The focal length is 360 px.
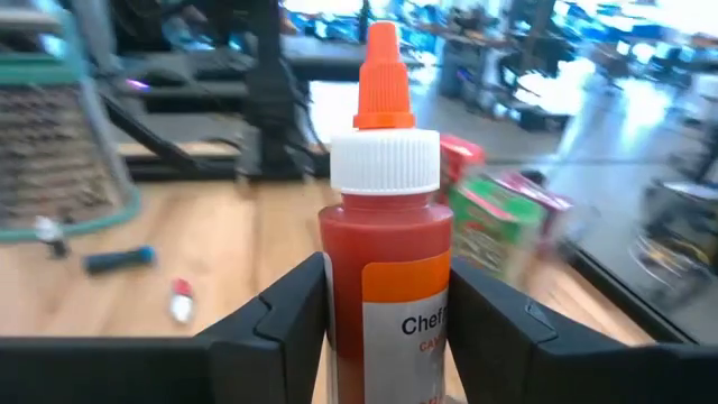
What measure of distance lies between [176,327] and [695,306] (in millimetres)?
2245

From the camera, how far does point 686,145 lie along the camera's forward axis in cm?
350.3

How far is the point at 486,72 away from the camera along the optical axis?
4471 millimetres

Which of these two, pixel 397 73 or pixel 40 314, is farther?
pixel 40 314

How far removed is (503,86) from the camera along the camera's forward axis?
443.6 cm

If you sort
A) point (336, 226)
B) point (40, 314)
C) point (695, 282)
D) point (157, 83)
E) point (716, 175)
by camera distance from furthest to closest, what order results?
point (716, 175), point (695, 282), point (157, 83), point (40, 314), point (336, 226)

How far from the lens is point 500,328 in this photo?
6.8 centimetres

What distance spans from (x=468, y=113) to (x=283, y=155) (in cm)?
429.3

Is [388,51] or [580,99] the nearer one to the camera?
[388,51]

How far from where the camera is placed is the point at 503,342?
6.8cm

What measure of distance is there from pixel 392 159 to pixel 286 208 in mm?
469

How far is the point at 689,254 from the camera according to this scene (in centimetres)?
203.4

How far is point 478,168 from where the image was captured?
44.8cm

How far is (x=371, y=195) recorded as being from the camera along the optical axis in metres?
0.087

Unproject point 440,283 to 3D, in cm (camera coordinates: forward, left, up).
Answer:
(8.9, -2.1, -1.9)

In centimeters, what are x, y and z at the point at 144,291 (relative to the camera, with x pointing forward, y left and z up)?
(37.0, 21.7, -8.8)

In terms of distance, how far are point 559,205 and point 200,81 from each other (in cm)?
88.0

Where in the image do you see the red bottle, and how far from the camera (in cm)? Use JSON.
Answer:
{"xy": [386, 242], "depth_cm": 8.3}
